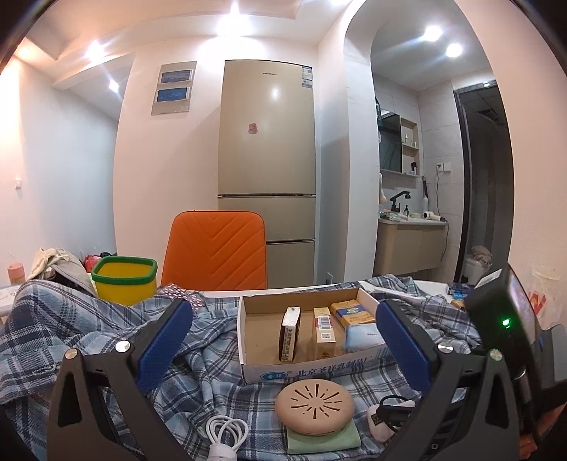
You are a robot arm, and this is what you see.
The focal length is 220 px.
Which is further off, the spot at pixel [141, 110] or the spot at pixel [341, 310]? the spot at pixel [141, 110]
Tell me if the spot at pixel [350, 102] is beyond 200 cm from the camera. no
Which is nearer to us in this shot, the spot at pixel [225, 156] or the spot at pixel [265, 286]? the spot at pixel [265, 286]
